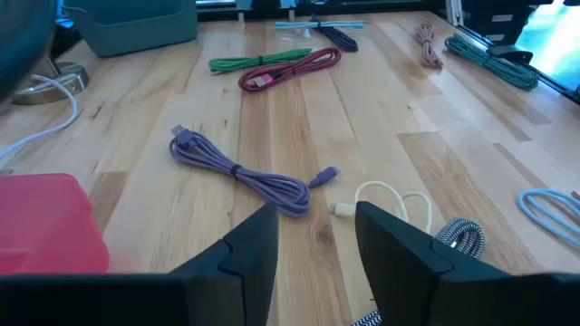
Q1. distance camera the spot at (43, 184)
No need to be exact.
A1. Roughly 7 in

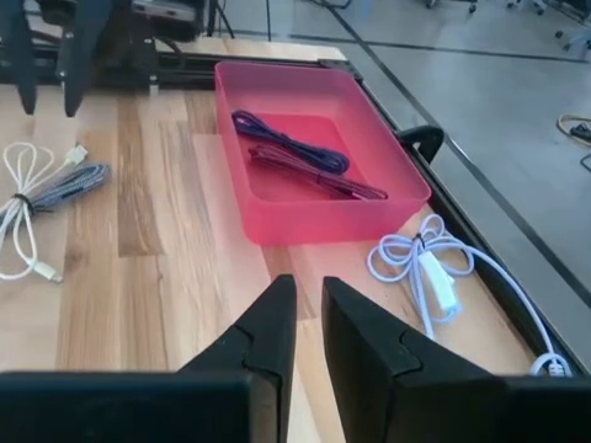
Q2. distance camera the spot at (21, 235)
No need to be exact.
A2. Roughly 13 in

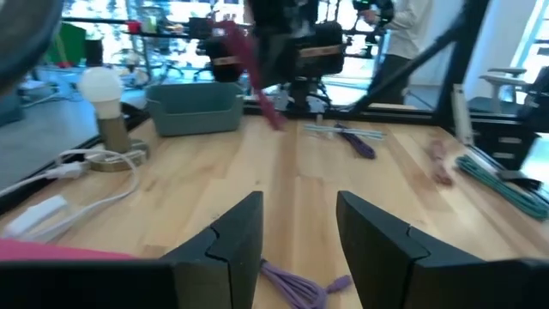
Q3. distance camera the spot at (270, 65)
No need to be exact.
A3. Roughly 14 in

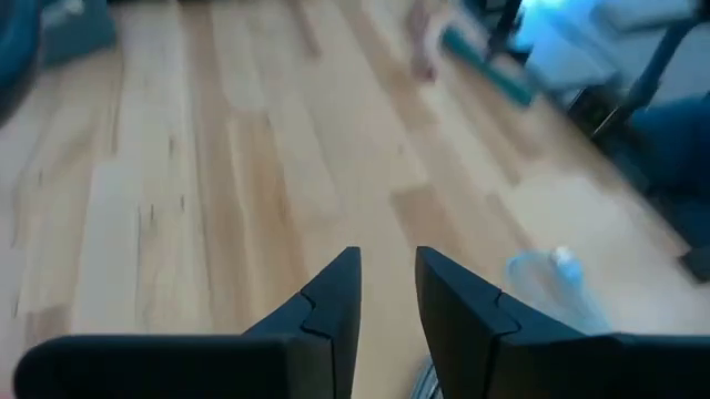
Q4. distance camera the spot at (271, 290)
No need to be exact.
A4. Roughly 11 in

